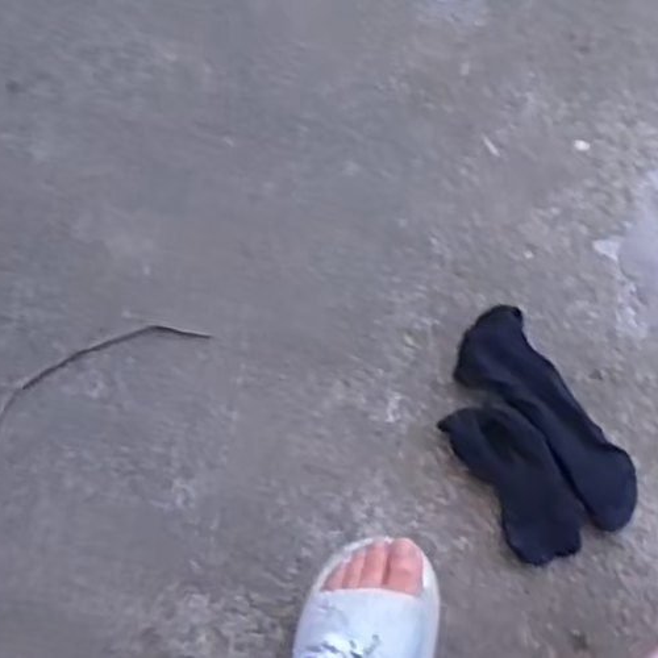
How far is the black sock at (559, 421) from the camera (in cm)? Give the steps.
Endpoints: (466, 329), (635, 506)
True size ≈ 19.9 cm
Apparent size = sqrt((635 - 466)^2 + (506 - 329)^2) = 245 px
Focal length ≈ 920 px
Distance from the camera = focal length * true size / apparent size = 920 * 19.9 / 245 = 74.7 cm
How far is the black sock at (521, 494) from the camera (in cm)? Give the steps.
Endpoints: (473, 407), (562, 556)
True size ≈ 13.9 cm
Apparent size = sqrt((562 - 473)^2 + (556 - 407)^2) = 174 px
Distance from the camera = focal length * true size / apparent size = 920 * 13.9 / 174 = 73.5 cm
